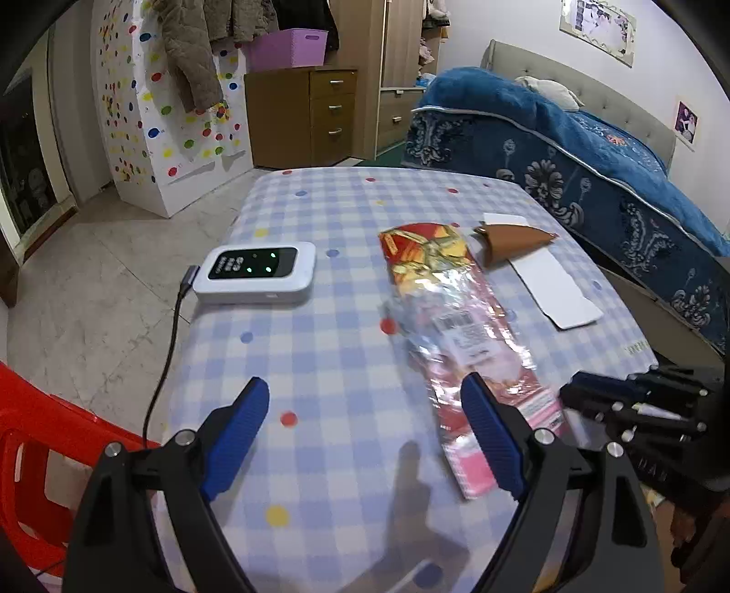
Input: I'm checking: the surface at <166, 127> further than 400 mm from the camera?
Output: Yes.
Input: I'm checking: the surface at <350, 360> further than 120 mm from the camera?
Output: Yes.
Input: I'm checking: the surface at <434, 442> further than 300 mm from the camera?
Output: No.
Input: I'm checking: the surface at <440, 300> further than 150 mm from the camera?
Output: Yes.
Input: I'm checking: the surface at <556, 143> further than 900 mm from the camera?
Output: No.
Input: I'm checking: the surface at <168, 416> further than 79 mm from the camera?
Output: Yes.
